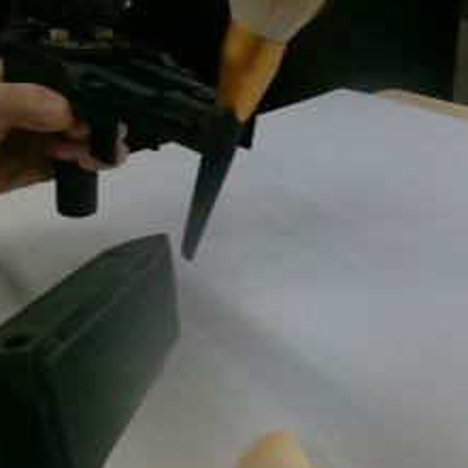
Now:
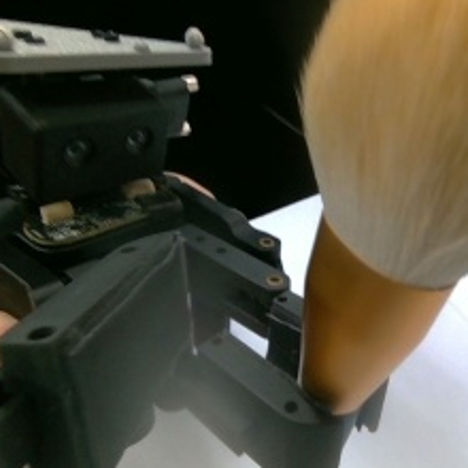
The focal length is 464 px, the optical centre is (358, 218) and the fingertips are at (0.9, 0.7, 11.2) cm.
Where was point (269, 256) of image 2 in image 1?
[189, 76]
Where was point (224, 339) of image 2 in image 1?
[171, 96]
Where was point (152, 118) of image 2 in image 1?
out of view
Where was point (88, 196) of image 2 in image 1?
[76, 29]
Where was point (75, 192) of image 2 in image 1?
[70, 25]
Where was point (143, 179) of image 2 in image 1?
[105, 28]
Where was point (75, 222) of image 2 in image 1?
[70, 42]
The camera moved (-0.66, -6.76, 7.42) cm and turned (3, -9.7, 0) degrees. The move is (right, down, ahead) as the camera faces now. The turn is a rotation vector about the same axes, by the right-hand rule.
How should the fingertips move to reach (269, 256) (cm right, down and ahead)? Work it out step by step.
Same point in image 1: (189, 76)
Lens distortion: small
Without the rotation = (189, 76) rotated by (-3, 9.7, 0) degrees = (275, 108)
Parallax in y = 108 − 256 = -148 px
Pixels from centre = 108 − 218 = -110 px
Depth = (focal length × move down − pixels from centre × move ahead) ÷ parallax = (464 × (-6.76) − (-110) × 7.42) ÷ (-148) = (-3136.64 − (-816.2)) ÷ (-148) = -2320.44 ÷ (-148) = 15.7 cm
Right of the camera = (x − centre x) × depth ÷ focal length = (269 − 358) × 15.7 ÷ 464 = -3.0 cm
Down from the camera = (y − centre y) × depth ÷ focal length = (256 − 218) × 15.7 ÷ 464 = 1.3 cm
From the fingertips = (right, down, depth) − fingertips = (-3.0, 1.3, 15.7) − (0.9, 0.7, 11.2) = (-3.9, 0.6, 4.5) cm
Would closing now pinch that exact spot? no
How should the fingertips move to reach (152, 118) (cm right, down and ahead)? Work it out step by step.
Same point in image 1: out of view, so can't triangulate
Depth by eye ≈ 15.4 cm
Right of the camera = (x − centre x) × depth ÷ focal length = (152 − 358) × 15.4 ÷ 464 = -6.8 cm
Down from the camera = (y − centre y) × depth ÷ focal length = (118 − 218) × 15.4 ÷ 464 = -3.3 cm
From the fingertips = (right, down, depth) − fingertips = (-6.8, -3.3, 15.4) − (0.9, 0.7, 11.2) = (-7.7, -4.0, 4.2) cm
Would closing now pinch that exact spot? no
